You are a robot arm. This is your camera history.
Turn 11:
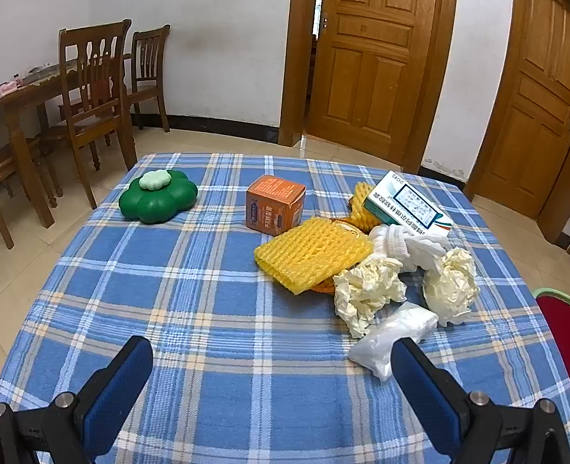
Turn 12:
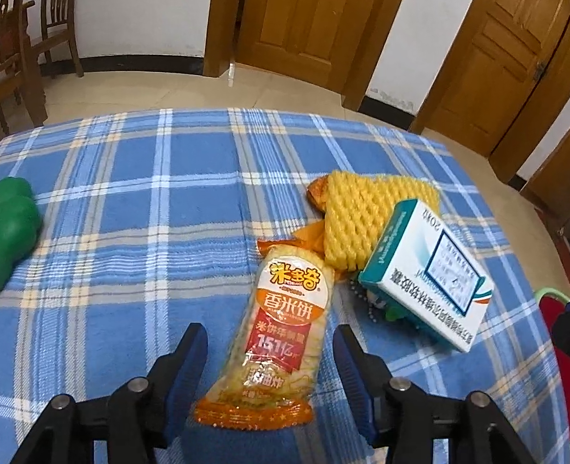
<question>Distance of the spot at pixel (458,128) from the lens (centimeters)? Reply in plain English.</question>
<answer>About 173.5 cm from the camera.</answer>
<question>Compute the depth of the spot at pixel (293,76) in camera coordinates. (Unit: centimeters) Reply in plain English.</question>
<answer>Roughly 173.1 cm.</answer>
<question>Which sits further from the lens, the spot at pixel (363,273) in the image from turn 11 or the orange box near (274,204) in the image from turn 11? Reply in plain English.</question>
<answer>The orange box near (274,204) in the image from turn 11 is more distant.</answer>
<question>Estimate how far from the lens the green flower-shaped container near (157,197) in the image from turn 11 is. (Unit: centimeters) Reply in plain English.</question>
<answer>That's 28.9 cm.</answer>
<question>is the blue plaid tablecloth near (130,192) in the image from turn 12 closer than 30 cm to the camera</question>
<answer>yes</answer>
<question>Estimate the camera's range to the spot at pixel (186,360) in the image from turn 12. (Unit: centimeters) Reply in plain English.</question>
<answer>That's 8.7 cm.</answer>
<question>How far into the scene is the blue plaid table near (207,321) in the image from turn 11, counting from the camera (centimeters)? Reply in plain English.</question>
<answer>20.6 cm, roughly.</answer>
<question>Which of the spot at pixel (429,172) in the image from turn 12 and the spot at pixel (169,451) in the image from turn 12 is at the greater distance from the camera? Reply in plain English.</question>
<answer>The spot at pixel (429,172) in the image from turn 12 is the more distant one.</answer>
